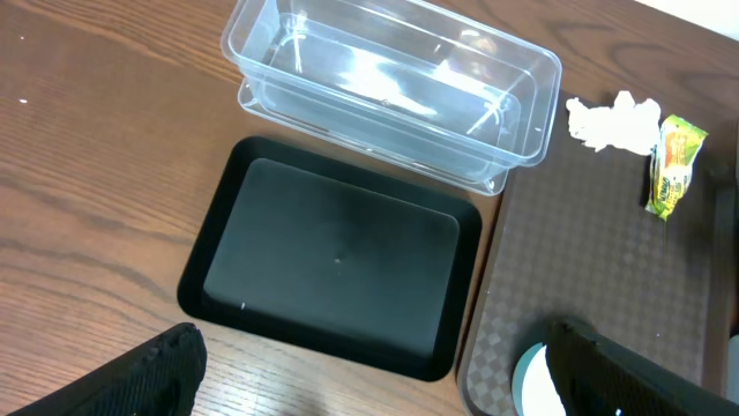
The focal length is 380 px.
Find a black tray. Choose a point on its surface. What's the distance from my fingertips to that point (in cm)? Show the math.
Where the fingertips would meet: pixel (368, 340), depth: about 9.5 cm
Black tray: pixel (331, 261), depth: about 39.9 cm
Ahead = object depth - fingertip depth = 39.9 - 9.5 = 30.4 cm
Right of the fingertips: about -4.2 cm
Down from the fingertips: about 2.3 cm
Total distance = sqrt(ahead^2 + right^2 + down^2) = sqrt(30.4^2 + (-4.2)^2 + 2.3^2) = 30.8 cm
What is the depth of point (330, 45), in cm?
45.7
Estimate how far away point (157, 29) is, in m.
0.438
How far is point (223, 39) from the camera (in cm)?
33.2
